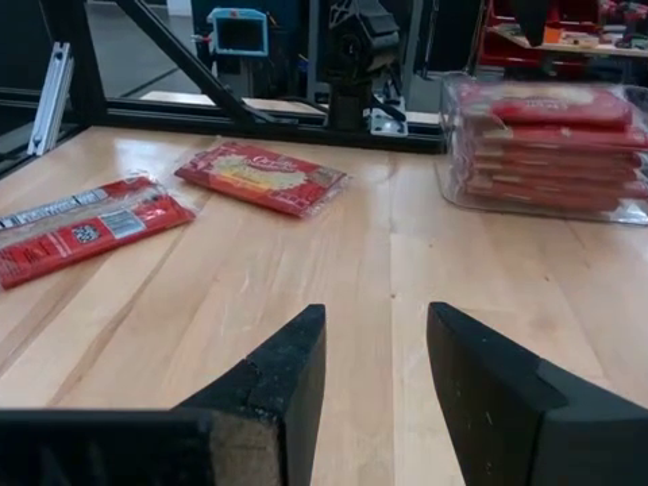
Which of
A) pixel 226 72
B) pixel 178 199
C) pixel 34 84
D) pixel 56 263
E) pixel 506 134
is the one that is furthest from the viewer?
pixel 226 72

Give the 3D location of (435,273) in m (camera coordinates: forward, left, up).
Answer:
(0.364, -0.094, -0.025)

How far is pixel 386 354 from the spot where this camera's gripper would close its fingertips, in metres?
0.19

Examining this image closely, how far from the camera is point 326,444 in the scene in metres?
0.23

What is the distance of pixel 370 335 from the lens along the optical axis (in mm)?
301

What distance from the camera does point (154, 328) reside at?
297 millimetres

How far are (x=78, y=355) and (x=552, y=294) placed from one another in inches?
13.68

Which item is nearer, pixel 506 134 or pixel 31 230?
pixel 31 230

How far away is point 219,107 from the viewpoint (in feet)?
1.91

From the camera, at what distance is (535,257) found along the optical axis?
1.283 feet

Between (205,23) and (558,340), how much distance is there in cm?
263.2

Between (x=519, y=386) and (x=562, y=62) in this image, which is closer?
(x=519, y=386)

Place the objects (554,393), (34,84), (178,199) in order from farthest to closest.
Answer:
1. (34,84)
2. (178,199)
3. (554,393)

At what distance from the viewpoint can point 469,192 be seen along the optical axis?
17.67 inches

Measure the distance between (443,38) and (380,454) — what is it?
3.67 meters

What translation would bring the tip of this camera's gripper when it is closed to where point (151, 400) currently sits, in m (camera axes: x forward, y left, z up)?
(0.142, 0.112, -0.071)

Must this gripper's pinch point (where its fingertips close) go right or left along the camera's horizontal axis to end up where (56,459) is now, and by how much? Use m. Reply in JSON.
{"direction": "left", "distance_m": 0.035}

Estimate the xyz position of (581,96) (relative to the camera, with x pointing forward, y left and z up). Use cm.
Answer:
(42.3, -25.4, 14.5)

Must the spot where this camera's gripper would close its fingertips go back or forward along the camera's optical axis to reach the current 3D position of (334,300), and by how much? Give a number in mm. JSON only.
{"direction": "forward", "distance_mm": 222}

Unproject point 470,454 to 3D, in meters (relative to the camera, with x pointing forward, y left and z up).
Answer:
(0.079, -0.027, -0.039)

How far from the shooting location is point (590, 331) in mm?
312

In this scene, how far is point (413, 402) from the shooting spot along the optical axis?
258mm

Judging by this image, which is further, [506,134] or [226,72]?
[226,72]

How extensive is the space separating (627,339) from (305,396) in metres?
0.33

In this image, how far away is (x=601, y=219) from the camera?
17.56 inches

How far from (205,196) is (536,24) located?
37.8 centimetres

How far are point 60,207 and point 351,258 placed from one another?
0.27 m
